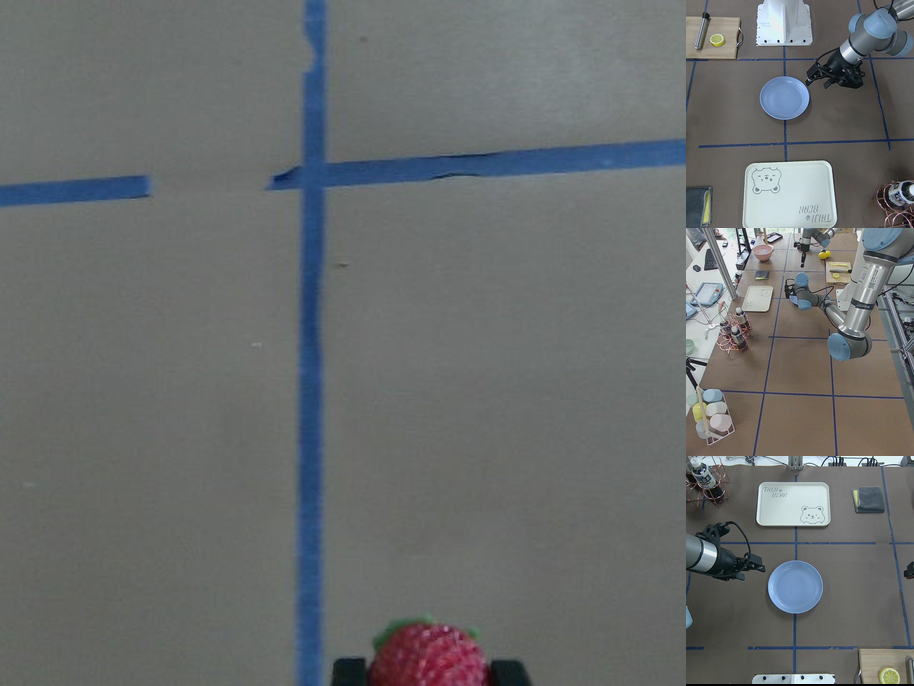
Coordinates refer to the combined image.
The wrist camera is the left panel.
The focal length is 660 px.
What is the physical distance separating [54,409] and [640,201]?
0.275 meters

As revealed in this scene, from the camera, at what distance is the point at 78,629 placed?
0.311m

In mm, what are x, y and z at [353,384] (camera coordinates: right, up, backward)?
(5, -18, -277)

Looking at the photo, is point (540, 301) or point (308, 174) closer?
point (540, 301)

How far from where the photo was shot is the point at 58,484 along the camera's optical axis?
322mm

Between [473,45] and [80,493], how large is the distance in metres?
0.268

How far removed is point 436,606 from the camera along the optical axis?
257mm

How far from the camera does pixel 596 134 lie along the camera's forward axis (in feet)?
0.829

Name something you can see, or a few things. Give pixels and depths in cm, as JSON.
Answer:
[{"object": "strawberry", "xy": [430, 656], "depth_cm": 13.9}]

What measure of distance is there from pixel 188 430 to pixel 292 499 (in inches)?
2.33

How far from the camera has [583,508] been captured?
24.2 centimetres

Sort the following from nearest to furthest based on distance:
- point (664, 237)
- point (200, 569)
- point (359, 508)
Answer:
point (664, 237)
point (359, 508)
point (200, 569)

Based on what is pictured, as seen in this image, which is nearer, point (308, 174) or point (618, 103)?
point (618, 103)

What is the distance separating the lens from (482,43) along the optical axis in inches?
10.65

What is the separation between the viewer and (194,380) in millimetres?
304

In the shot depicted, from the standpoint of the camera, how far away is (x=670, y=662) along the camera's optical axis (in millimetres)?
228

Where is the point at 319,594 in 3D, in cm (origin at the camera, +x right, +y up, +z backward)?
(-1.0, -10.4, -27.4)

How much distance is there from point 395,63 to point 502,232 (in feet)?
0.292
